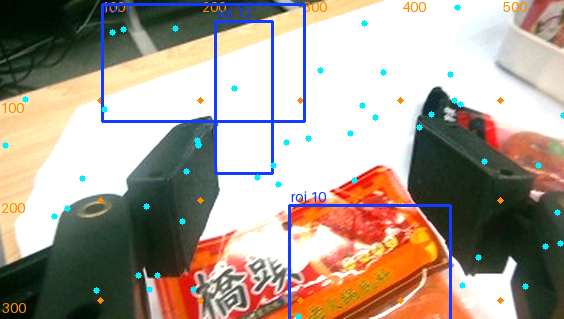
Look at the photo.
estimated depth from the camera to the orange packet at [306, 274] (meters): 0.213
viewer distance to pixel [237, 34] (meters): 0.437
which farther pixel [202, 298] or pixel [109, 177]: pixel [109, 177]
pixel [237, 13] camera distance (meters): 1.781
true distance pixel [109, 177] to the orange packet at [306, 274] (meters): 0.172
